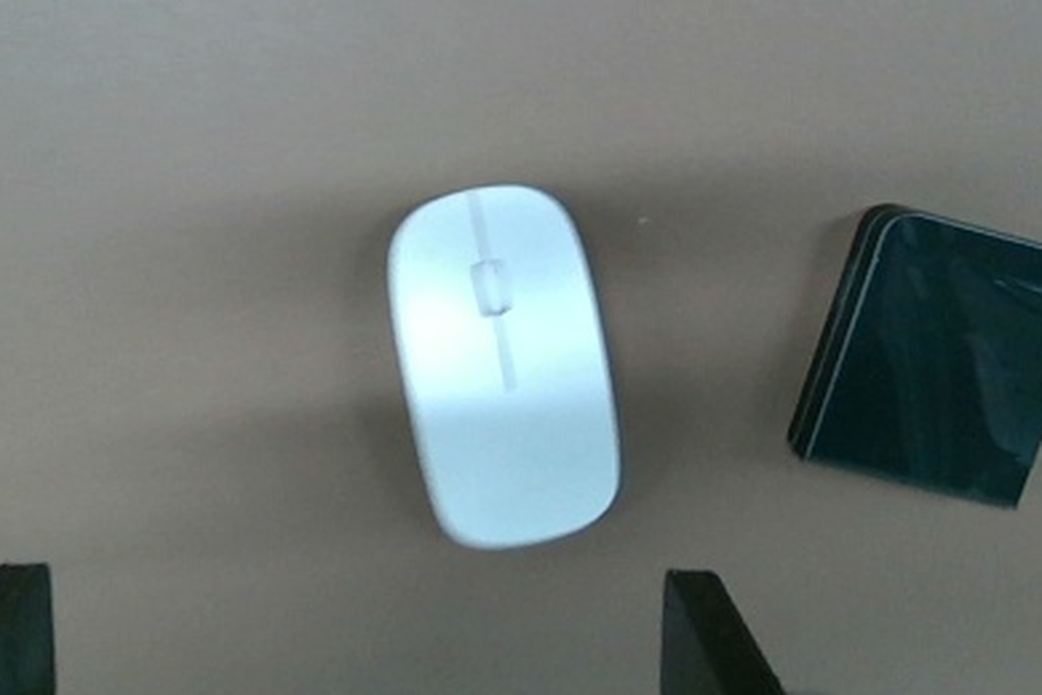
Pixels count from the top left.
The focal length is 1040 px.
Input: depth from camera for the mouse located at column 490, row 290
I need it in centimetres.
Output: 30.3 centimetres.
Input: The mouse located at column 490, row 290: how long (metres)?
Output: 0.112 metres.
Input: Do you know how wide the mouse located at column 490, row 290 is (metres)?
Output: 0.061 metres.
